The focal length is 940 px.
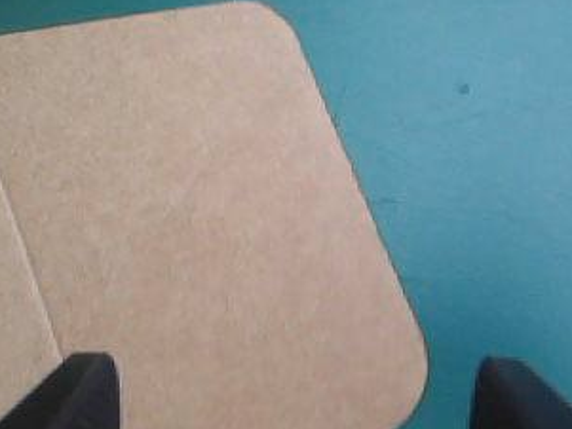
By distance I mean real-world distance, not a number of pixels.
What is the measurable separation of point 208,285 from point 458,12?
0.103m

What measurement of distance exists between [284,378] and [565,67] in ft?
0.371

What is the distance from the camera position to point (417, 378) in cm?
25.1

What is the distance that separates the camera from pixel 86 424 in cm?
10.4

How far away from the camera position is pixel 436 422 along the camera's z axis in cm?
25.0

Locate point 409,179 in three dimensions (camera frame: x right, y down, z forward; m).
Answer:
(0.034, -0.010, 0.256)

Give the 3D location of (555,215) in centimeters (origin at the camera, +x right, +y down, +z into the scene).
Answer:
(7.1, 0.0, 24.9)

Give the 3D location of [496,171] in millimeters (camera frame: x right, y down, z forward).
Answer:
(57, -12, 252)

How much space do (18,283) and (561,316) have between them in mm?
151

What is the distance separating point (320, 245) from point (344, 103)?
0.132 feet

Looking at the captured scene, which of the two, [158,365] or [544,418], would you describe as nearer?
[544,418]

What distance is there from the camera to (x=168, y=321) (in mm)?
264

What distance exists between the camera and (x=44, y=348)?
10.59 inches

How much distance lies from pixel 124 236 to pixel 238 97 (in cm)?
5.1

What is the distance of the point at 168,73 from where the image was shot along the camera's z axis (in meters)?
0.270

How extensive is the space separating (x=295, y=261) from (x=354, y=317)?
0.022 meters

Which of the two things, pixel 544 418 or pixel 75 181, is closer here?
pixel 544 418

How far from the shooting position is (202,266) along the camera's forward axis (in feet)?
0.864

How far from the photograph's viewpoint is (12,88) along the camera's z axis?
277 mm

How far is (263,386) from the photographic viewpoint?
258 millimetres
